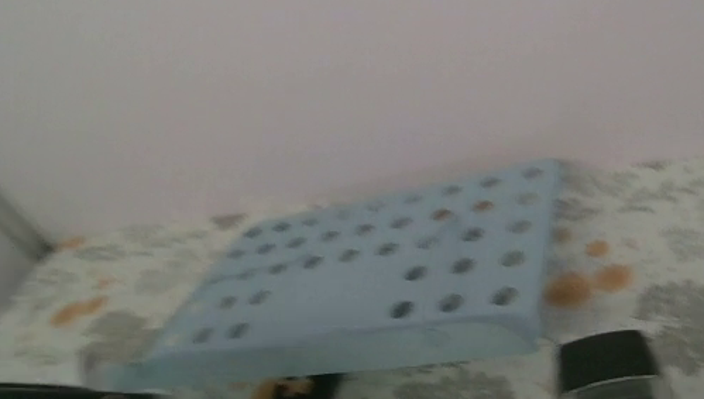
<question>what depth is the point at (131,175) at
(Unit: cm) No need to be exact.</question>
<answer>82</answer>
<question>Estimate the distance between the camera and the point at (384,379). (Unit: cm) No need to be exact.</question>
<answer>52</answer>
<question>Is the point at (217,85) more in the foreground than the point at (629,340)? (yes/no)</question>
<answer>no</answer>
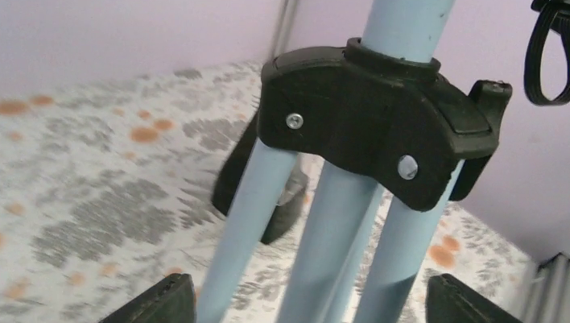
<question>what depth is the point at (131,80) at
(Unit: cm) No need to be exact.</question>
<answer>65</answer>
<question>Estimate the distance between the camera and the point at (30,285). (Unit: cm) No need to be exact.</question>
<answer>34</answer>
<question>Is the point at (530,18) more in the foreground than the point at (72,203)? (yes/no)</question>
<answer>no</answer>
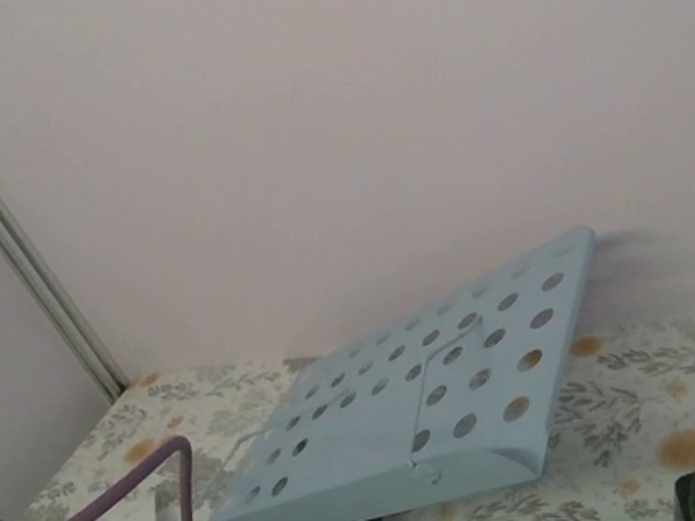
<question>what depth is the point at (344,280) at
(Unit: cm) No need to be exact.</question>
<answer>79</answer>
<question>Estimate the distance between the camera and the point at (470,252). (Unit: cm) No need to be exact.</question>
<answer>71</answer>
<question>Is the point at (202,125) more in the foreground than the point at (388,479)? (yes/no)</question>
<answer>no</answer>
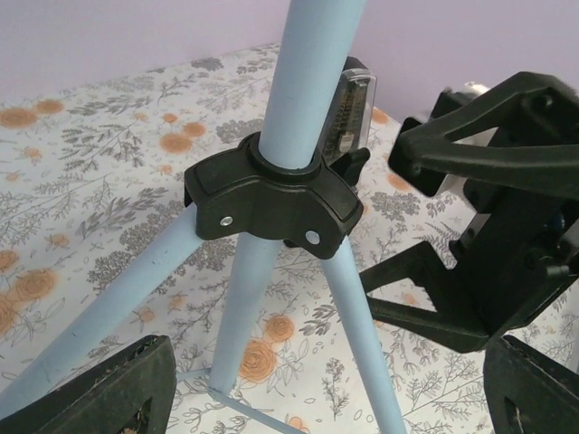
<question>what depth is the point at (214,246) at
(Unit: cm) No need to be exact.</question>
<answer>43</answer>
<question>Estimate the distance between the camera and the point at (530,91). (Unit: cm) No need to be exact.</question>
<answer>15</answer>
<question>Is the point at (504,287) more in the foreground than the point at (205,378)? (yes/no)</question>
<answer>yes</answer>
